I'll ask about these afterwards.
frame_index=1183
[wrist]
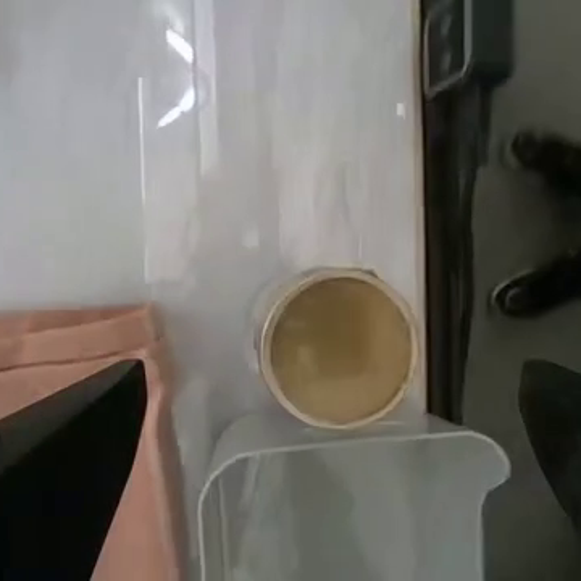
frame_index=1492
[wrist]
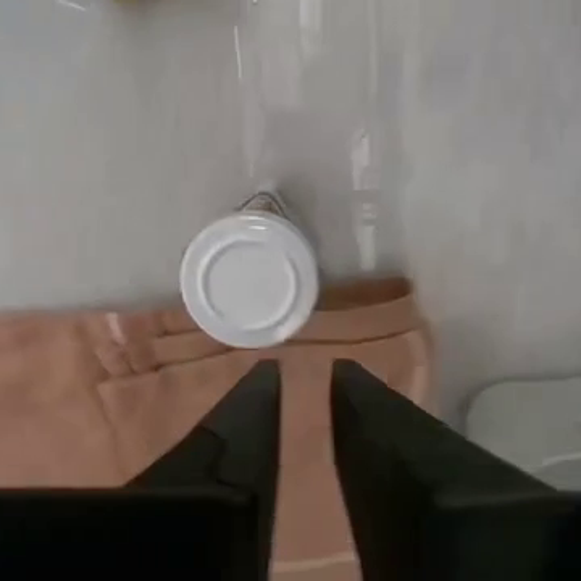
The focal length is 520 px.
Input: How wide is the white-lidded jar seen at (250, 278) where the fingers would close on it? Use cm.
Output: 4
